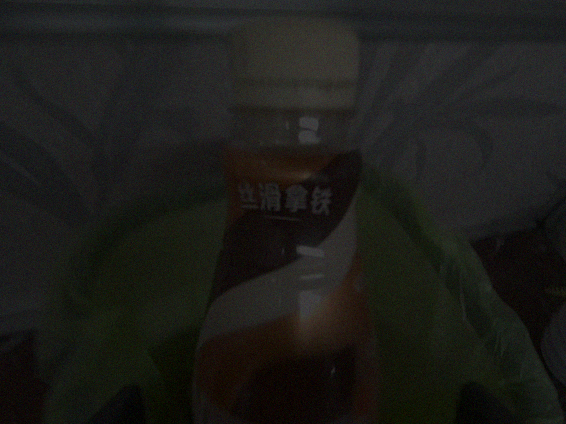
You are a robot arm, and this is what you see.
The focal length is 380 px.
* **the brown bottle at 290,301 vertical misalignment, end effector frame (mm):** up by 16
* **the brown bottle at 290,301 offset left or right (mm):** left by 2
